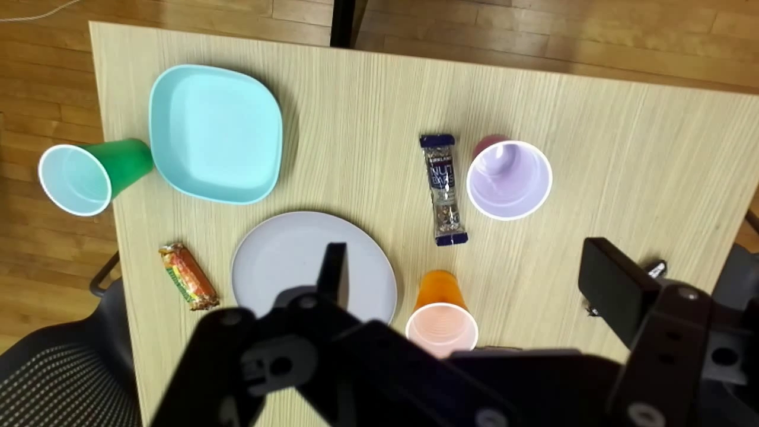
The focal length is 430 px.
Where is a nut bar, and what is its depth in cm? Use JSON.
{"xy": [443, 190], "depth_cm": 59.5}
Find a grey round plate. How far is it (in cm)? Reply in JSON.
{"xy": [278, 254], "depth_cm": 67.7}
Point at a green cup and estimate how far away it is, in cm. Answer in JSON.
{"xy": [124, 165], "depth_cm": 56.8}
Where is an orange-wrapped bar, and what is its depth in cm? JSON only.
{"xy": [188, 276], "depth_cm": 68.2}
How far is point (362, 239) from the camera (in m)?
0.647
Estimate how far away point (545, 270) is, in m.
0.637
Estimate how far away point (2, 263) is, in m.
1.657
